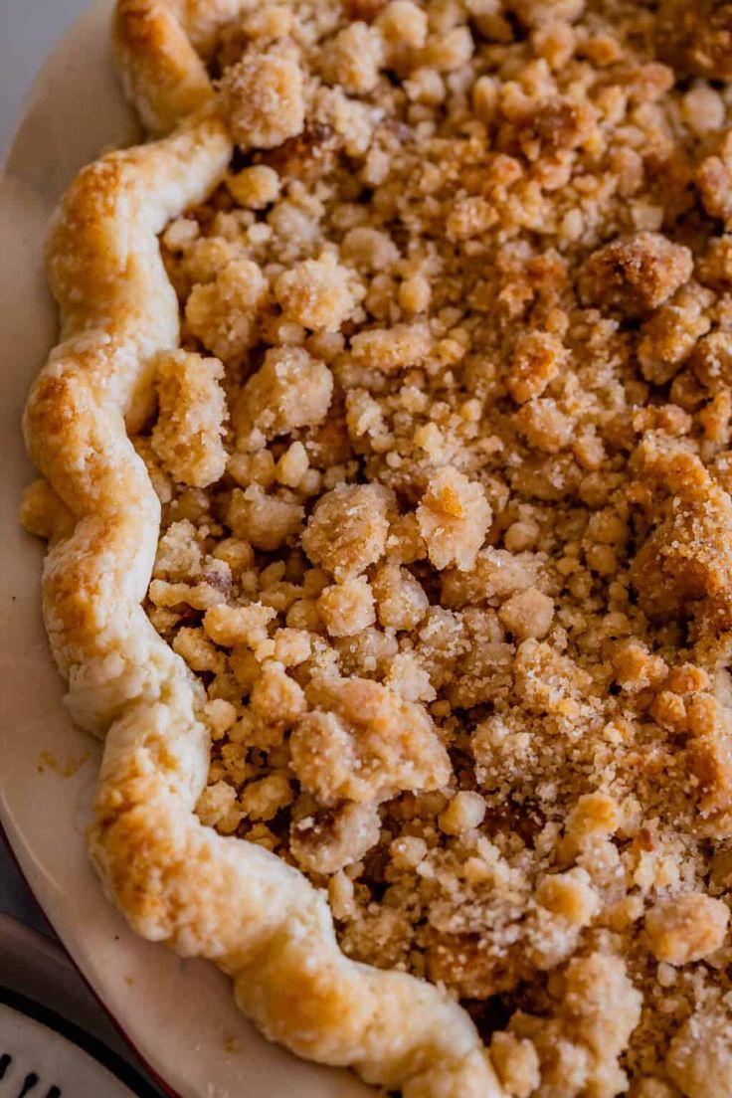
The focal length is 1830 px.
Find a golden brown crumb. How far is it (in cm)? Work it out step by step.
Location: (190, 419)
Edge pixels: (184, 351), (195, 486)
Span in pixels = sqrt((195 - 184)^2 + (486 - 351)^2) = 135 px
Real span: about 2.6 cm
Distance from the camera = focal length * real span / span in pixels = 1830 * 2.6 / 135 = 35.2 cm
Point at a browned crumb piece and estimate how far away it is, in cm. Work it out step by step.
Location: (364, 743)
Edge pixels: (294, 730), (448, 761)
Span in pixels = sqrt((448 - 294)^2 + (761 - 730)^2) = 157 px
Real span: about 2.8 cm
Distance from the camera = focal length * real span / span in pixels = 1830 * 2.8 / 157 = 32.6 cm
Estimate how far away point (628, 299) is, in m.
0.37
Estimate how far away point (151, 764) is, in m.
0.32
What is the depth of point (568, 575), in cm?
35.3
